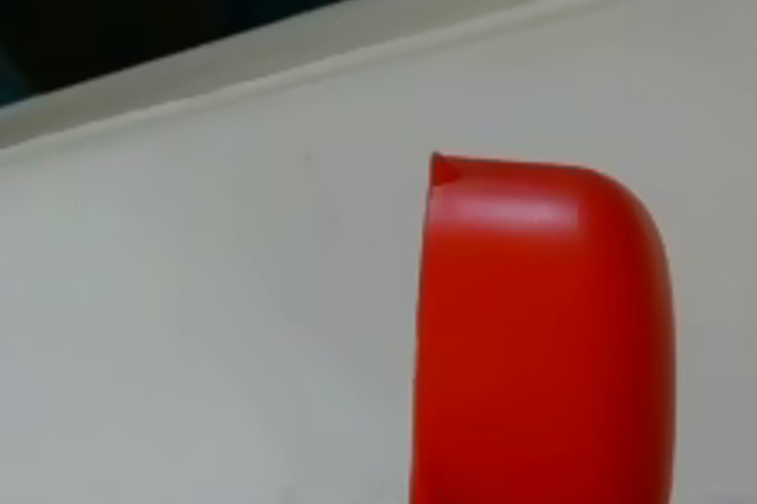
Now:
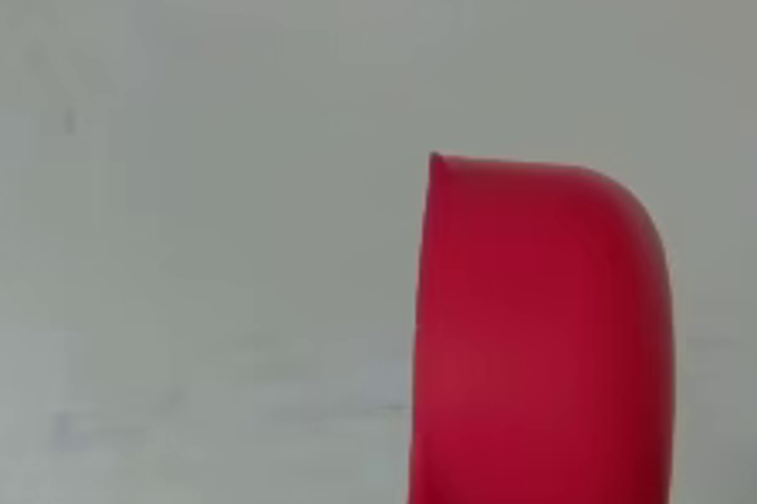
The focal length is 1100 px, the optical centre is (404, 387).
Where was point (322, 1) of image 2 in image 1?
[581, 127]
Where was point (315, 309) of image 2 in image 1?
hidden
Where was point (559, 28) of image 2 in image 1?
out of view
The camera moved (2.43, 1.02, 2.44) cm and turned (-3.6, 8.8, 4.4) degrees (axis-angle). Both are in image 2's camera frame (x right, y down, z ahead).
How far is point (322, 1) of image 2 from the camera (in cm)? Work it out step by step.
In image 1: (581, 127)
Lens distortion: small
Without the rotation = (581, 127) rotated by (3.6, -8.8, -4.4) degrees = (389, 50)
Parallax in x = 389 − 322 = 67 px
Pixels from centre = 389 − 404 = -15 px
Depth = (focal length × move right − pixels from centre × move ahead) / parallax = (1100 × 2.43 − (-15) × 2.44) / 67 = (2673 − (-36.6)) / 67 = 2709.6 / 67 = 40.4 cm
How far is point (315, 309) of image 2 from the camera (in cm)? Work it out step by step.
In image 1: hidden, so can't triangulate
Depth ≈ 46.4 cm
